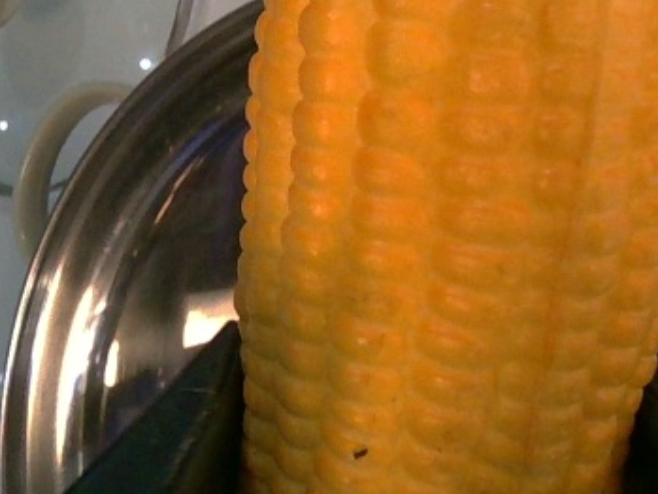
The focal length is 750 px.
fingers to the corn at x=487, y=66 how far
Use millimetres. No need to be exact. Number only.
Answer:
45
